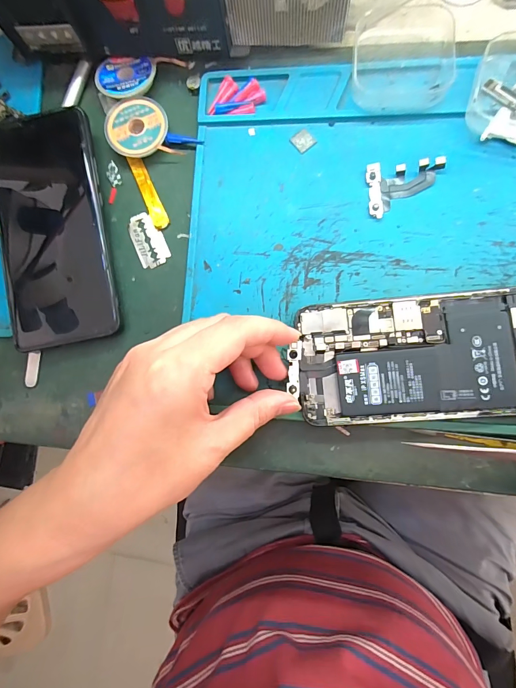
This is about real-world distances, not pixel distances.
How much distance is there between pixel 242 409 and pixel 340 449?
0.073 metres

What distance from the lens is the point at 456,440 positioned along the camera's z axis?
18.7cm

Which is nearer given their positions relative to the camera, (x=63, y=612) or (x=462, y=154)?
(x=462, y=154)

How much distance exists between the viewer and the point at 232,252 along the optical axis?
0.753 feet

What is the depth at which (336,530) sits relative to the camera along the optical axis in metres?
0.358

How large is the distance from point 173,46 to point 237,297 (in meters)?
0.187

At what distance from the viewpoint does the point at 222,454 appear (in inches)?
6.72

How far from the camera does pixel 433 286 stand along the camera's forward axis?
8.32 inches

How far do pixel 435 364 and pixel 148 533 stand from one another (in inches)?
44.48

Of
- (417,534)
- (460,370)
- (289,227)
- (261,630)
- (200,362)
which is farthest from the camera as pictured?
(417,534)

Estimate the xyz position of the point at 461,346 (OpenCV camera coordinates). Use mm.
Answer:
(124, 2, 199)

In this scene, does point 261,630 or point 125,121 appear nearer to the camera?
point 125,121

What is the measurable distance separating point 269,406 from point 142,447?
72 millimetres

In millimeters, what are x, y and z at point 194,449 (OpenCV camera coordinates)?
(-30, 51, 158)

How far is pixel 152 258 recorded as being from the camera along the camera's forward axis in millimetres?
237

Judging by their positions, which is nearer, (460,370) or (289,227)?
(460,370)

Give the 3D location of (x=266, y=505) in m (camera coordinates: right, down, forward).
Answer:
(0.010, 0.201, 0.410)

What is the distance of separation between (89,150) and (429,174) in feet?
0.773

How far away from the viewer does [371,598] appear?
289 millimetres

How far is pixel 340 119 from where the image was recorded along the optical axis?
229 millimetres

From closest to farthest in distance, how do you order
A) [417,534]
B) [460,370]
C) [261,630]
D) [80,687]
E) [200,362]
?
1. [200,362]
2. [460,370]
3. [261,630]
4. [417,534]
5. [80,687]

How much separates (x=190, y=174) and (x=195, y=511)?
42.2cm

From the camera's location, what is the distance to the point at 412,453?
0.669 ft
